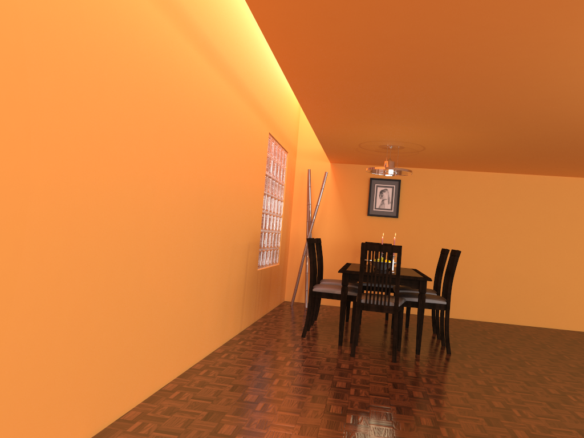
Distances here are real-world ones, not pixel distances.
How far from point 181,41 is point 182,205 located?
0.80 meters

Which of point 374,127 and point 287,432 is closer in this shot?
point 287,432

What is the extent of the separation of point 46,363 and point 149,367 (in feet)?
2.68

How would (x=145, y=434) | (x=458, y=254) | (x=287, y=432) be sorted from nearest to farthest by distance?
1. (x=145, y=434)
2. (x=287, y=432)
3. (x=458, y=254)

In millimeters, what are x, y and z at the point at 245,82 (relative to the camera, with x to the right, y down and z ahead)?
(-335, -979, 3641)

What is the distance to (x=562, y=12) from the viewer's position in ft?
6.10

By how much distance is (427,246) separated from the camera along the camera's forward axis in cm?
592

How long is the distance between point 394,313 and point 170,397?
1706 mm

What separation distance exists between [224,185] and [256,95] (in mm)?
1030

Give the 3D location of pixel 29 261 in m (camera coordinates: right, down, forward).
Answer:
(-0.76, 0.12, 1.47)

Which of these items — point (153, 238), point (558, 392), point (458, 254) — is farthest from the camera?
point (458, 254)

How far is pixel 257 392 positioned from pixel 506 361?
216 centimetres

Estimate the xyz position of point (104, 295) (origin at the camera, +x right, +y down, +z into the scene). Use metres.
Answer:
(-0.71, 0.29, 1.91)

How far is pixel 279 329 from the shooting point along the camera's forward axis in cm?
429

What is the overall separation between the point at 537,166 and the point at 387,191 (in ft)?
5.30

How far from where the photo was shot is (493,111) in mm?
3266

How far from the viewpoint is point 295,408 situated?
239 cm

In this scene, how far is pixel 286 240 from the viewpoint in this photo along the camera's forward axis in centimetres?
590

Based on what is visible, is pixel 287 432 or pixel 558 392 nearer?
pixel 287 432

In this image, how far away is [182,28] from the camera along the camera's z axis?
8.01 ft

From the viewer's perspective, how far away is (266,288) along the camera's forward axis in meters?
4.98

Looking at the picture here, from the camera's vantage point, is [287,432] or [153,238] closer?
[287,432]

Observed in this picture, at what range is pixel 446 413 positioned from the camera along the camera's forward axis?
2.49 m
